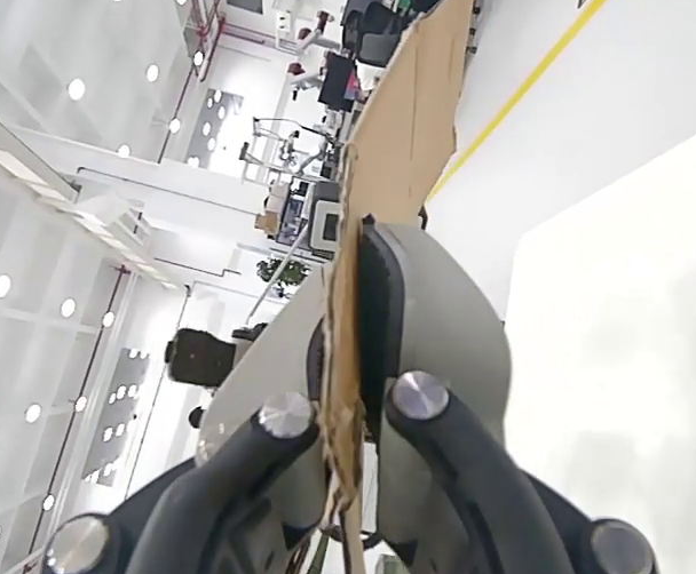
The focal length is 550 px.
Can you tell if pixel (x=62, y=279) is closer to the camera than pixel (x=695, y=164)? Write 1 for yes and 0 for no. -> 0
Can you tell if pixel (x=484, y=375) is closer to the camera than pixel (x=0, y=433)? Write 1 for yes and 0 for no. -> 1
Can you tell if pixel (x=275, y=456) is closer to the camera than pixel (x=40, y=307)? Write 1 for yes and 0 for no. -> 1
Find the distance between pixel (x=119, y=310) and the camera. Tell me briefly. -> Approximately 7.18 metres.
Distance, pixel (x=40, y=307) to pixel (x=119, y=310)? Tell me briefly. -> About 1.27 metres apart.
